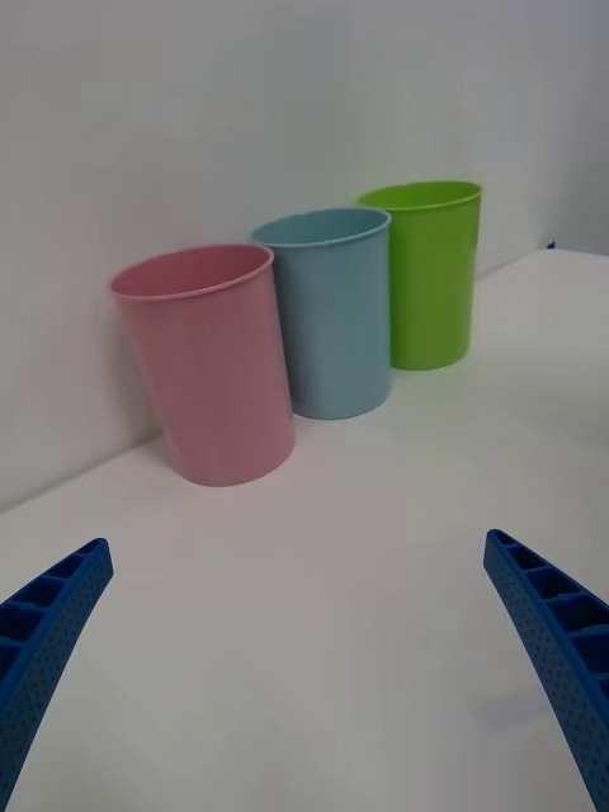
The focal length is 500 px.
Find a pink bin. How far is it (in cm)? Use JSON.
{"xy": [209, 348], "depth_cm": 46.1}
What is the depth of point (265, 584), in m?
0.44
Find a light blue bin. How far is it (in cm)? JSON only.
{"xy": [333, 283], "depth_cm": 53.3}
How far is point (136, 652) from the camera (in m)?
0.40
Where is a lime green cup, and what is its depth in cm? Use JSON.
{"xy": [432, 241], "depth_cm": 60.6}
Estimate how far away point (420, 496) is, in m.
0.50
